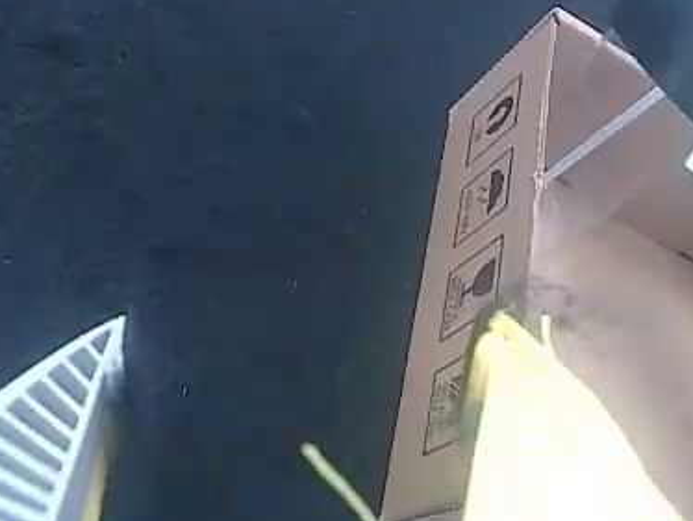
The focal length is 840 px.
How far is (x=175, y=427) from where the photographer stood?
7.83 inches

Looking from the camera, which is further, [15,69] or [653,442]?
[653,442]

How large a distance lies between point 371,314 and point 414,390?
2.5 cm

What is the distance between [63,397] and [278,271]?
124 mm

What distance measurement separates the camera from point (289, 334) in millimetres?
226

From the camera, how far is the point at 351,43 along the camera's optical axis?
0.289 m

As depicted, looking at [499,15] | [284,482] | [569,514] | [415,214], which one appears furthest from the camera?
[499,15]

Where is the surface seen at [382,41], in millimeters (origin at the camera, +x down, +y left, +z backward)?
(-78, -13, -299)

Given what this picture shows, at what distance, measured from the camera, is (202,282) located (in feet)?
0.719

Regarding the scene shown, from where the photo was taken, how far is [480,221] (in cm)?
23.9

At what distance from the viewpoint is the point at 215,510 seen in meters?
0.196

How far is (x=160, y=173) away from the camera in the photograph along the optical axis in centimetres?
22.6

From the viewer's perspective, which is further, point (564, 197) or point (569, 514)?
point (564, 197)

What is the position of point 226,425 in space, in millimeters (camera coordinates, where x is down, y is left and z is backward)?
(40, 29, -206)

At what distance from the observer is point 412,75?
299 mm

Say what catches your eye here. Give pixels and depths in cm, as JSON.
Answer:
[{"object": "box", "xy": [493, 238], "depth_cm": 22.7}]

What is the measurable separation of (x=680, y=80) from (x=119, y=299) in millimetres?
141

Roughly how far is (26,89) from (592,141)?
0.187m
